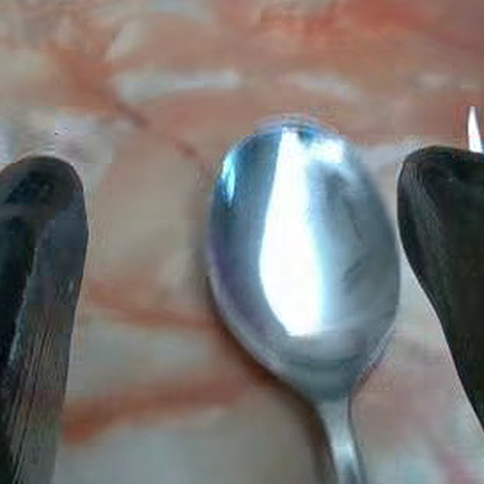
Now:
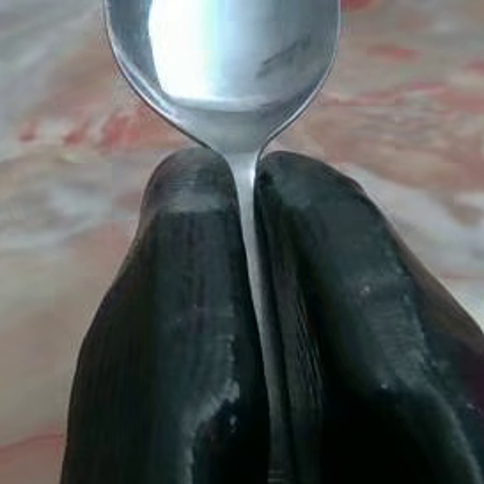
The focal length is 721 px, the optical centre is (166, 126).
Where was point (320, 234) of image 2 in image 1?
on the gripper
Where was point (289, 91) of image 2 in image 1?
moved
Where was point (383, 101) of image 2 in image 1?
out of view
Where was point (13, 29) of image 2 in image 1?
out of view
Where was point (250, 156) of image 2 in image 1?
moved
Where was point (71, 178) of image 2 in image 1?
out of view
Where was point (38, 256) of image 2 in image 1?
out of view
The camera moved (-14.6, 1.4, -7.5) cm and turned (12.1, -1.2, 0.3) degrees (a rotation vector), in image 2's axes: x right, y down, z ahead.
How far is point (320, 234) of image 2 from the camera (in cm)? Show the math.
Match in image 1: it moves with the camera, so can't triangulate
Depth ≈ 7.4 cm
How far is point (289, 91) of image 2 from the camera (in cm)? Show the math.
Match in image 1: it moved, so can't triangulate
Depth ≈ 11.9 cm
